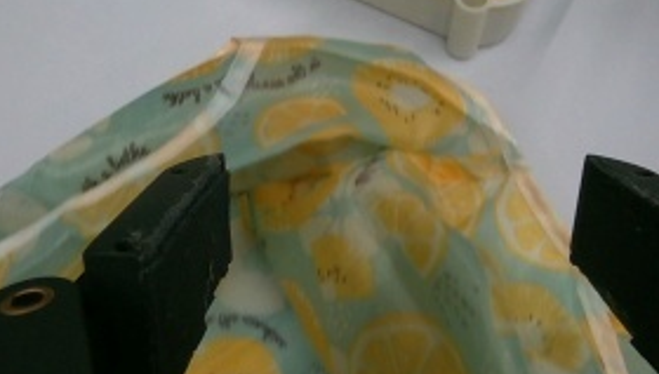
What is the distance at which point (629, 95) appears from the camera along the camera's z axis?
24.3 centimetres

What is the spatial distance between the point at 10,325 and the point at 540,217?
0.17 meters

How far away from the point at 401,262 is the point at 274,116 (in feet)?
0.21

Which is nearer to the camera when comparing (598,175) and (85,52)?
(598,175)

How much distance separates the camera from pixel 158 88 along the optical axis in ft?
0.60

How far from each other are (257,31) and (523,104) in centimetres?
14.4

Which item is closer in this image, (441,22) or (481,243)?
(481,243)

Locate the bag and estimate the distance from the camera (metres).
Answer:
[377,226], 0.168 metres

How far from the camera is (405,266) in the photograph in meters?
0.16

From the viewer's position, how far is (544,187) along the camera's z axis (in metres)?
0.23

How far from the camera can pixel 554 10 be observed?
0.27 metres

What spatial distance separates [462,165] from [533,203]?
0.099 feet

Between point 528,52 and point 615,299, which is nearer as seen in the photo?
point 615,299

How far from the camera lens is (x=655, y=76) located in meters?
0.25

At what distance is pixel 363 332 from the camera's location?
16.2 centimetres

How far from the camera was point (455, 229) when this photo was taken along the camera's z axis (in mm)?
153

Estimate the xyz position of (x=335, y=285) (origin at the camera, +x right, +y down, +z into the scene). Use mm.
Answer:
(2, 33, 172)

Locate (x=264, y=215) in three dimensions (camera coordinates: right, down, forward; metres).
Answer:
(-0.025, 0.011, 0.201)
